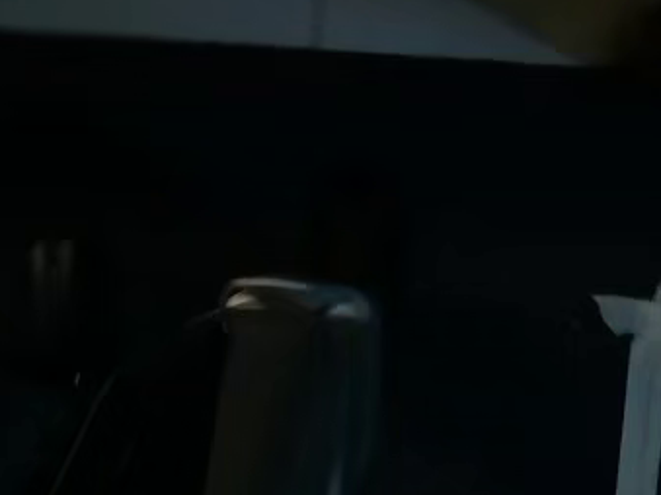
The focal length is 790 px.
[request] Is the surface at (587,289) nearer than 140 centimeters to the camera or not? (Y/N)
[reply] Y.
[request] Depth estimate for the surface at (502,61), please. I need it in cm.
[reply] About 63.0 centimeters.
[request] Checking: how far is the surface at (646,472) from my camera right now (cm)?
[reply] About 65.3 centimeters.
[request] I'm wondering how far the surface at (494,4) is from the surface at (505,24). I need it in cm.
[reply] About 1.9 centimeters.
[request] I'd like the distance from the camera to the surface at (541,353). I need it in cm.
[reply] About 64.8 centimeters.
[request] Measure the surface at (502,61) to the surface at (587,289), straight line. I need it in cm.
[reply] About 20.1 centimeters.
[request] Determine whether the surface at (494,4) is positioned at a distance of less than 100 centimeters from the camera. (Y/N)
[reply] Y.
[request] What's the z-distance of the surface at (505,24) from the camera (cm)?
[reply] About 62.8 centimeters.
